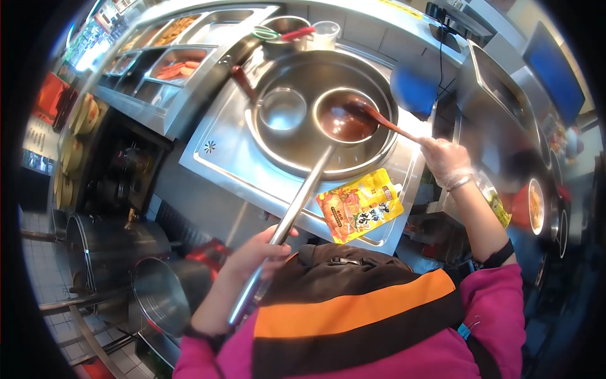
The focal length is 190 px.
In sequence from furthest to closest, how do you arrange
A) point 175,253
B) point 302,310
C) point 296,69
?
1. point 175,253
2. point 296,69
3. point 302,310

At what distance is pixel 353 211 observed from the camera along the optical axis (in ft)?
1.498

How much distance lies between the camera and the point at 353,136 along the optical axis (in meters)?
0.494

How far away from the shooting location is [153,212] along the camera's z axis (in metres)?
1.112

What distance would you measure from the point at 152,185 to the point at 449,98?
1908mm

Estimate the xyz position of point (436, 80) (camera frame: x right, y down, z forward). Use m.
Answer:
(0.442, -0.433, 0.499)

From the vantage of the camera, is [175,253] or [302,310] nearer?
[302,310]

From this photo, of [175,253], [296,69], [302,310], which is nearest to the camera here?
[302,310]

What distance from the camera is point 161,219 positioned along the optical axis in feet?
3.719

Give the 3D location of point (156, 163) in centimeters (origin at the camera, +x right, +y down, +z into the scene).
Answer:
(-118.2, -27.5, 107.2)

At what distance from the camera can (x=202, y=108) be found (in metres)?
0.532

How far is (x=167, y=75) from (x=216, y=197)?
32.43 inches

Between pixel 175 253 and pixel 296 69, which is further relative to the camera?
pixel 175 253

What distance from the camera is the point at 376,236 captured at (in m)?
0.449

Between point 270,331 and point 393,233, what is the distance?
0.380 metres

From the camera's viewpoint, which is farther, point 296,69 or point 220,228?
point 220,228

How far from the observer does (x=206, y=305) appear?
260 mm

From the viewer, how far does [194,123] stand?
20.07 inches

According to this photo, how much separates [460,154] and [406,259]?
105.4cm

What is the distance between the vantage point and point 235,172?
46.8 cm

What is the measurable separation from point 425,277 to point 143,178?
5.485 ft

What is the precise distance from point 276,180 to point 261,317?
34.7 cm

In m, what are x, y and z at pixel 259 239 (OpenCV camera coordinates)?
(-0.090, 0.065, 0.304)
